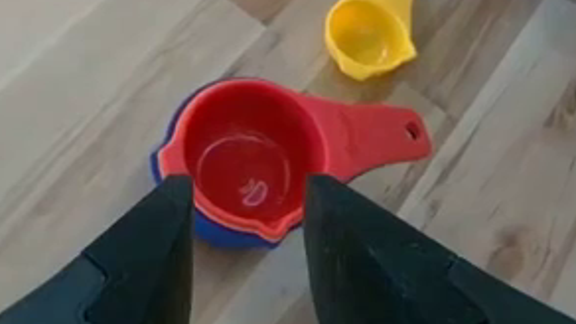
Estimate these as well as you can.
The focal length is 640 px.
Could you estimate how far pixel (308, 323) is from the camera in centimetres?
36 centimeters

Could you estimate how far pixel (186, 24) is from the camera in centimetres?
40 centimeters

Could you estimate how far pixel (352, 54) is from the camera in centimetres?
41 centimeters

